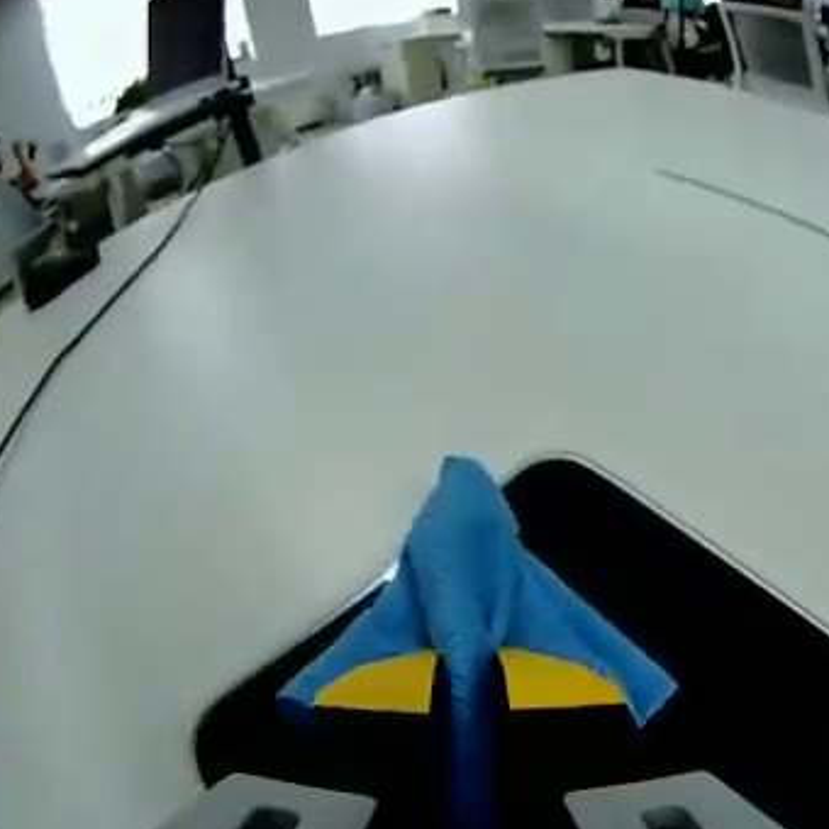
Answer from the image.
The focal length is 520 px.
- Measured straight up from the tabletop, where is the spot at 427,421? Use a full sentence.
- The spot at 427,421 is 0.0 centimeters above the tabletop.
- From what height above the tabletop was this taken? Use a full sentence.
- The lens's height over the tabletop is 14.3 centimeters.
